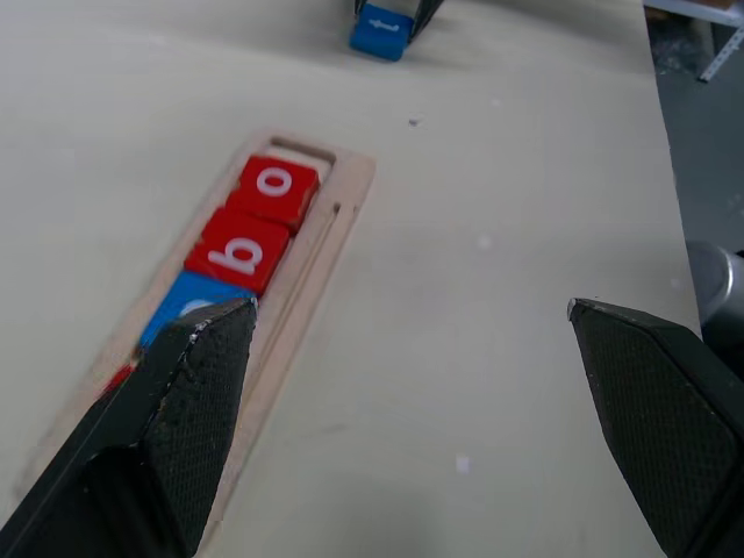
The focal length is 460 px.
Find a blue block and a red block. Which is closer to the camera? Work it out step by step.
Blue block: at (380, 34), depth ≈ 25.1 cm
Red block: at (238, 250), depth ≈ 17.6 cm
Depths: 17.6 < 25.1
Closer to the camera: red block
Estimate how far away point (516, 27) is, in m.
0.281
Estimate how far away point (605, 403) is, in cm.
8.7
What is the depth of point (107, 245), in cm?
17.6
